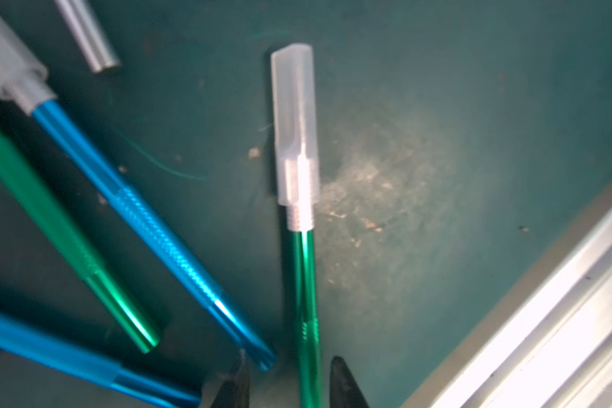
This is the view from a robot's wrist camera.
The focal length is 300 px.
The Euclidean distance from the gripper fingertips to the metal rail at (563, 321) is 0.108 meters.
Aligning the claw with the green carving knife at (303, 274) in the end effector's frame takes 0.004 meters to the right and 0.025 meters up.
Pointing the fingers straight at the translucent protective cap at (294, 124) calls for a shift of 0.001 meters to the right and 0.064 meters up.
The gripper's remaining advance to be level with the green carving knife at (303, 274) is 0.008 meters.
